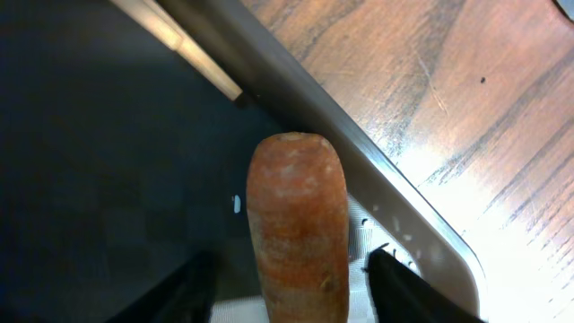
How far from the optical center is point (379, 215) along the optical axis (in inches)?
3.86

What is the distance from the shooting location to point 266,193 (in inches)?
2.73

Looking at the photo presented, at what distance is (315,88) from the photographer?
73 millimetres

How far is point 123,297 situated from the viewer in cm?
9.5

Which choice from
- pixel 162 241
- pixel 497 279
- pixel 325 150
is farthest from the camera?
pixel 497 279

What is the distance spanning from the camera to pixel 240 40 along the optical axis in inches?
2.78

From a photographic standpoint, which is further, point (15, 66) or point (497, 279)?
point (497, 279)

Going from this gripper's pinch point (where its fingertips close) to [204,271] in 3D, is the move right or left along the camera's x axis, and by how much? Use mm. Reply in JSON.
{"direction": "left", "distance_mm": 24}

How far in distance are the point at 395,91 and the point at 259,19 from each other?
48 millimetres

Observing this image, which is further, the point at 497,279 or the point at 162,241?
the point at 497,279

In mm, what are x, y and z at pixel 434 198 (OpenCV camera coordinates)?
(53, 13, 105)

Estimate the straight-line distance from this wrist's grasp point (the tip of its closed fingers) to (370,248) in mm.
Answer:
31

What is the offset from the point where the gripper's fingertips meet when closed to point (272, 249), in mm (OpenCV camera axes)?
(-3, -13, -25)

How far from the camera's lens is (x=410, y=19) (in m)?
0.089

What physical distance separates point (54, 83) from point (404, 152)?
0.107m

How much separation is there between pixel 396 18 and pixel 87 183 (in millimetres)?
106

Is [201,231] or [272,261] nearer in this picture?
[272,261]

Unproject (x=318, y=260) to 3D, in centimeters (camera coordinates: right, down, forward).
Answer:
(0.7, 2.3, 6.9)

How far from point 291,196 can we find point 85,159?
63 millimetres

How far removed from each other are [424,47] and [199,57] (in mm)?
69

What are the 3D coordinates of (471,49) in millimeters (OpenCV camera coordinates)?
(59, -37, 94)

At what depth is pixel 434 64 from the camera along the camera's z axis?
0.307 ft

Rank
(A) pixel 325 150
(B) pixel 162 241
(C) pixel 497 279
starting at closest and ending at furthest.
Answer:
1. (A) pixel 325 150
2. (B) pixel 162 241
3. (C) pixel 497 279

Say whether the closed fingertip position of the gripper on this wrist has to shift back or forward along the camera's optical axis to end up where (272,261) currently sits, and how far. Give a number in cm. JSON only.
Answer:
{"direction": "back", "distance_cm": 2.4}

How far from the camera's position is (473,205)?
0.108 meters

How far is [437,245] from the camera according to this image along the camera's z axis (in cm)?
9.4

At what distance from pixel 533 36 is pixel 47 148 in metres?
0.155
